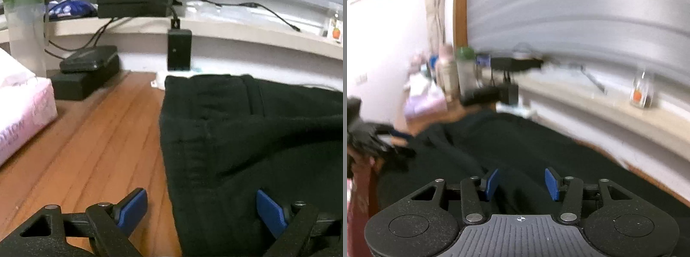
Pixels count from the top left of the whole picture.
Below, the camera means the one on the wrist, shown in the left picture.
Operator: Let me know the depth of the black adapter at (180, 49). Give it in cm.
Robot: 36.8
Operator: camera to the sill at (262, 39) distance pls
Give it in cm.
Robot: 39.5
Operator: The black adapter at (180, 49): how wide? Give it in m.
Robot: 0.039
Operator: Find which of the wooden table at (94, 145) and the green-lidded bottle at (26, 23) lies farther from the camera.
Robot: green-lidded bottle
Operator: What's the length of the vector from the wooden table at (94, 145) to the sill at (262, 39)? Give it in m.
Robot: 0.324
